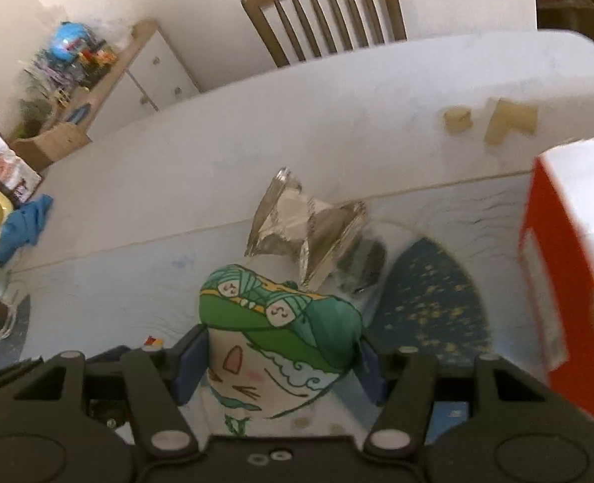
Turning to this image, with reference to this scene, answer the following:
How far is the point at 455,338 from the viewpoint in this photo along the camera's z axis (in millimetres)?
254

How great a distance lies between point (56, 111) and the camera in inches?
34.10

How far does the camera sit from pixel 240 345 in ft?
0.419

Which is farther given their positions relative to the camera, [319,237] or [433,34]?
[433,34]

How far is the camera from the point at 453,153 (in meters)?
0.347

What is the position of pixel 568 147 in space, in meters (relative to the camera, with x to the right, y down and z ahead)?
(0.169, -0.059, 0.181)

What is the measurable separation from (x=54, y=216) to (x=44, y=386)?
2.216ft

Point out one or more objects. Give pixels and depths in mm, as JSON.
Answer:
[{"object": "red box", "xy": [564, 284], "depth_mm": 179}, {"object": "table", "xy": [189, 185], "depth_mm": 474}, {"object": "green-haired plush doll", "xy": [280, 345], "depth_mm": 125}]

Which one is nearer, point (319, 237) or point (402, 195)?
point (319, 237)

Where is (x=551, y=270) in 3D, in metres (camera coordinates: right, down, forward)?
(0.162, 0.018, 0.196)

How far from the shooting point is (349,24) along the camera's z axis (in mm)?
1049

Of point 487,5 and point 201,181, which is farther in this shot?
point 487,5

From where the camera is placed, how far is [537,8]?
1.649m

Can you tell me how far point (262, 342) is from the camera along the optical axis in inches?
4.96

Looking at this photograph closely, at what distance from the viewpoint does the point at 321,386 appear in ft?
0.407

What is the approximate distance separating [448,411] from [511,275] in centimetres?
12.0

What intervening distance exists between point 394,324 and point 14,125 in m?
1.056

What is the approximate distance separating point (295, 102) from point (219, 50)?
0.873 meters
